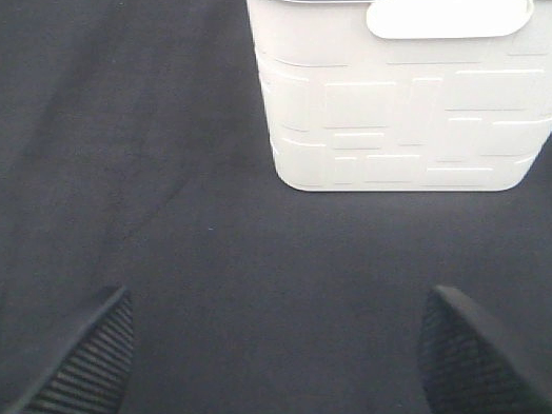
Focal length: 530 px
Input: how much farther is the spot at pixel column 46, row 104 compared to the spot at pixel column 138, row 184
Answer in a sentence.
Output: The spot at pixel column 46, row 104 sits 7.8 centimetres further back.
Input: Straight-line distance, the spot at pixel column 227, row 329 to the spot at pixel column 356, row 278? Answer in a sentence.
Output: My estimate is 11.0 centimetres.
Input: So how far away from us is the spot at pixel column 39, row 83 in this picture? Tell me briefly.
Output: 60.0 centimetres from the camera.
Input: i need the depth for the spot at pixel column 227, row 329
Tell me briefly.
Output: 40.2 centimetres, roughly.
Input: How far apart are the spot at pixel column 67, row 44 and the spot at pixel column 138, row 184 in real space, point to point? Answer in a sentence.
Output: It comes to 26.6 centimetres.
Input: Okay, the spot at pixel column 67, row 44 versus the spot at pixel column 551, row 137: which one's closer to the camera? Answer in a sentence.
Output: The spot at pixel column 551, row 137 is nearer the lens.
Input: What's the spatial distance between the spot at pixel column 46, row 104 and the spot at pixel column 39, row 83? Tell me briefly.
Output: Just about 4.2 centimetres.
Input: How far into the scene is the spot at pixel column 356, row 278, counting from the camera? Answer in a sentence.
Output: I'd estimate 42.5 centimetres.
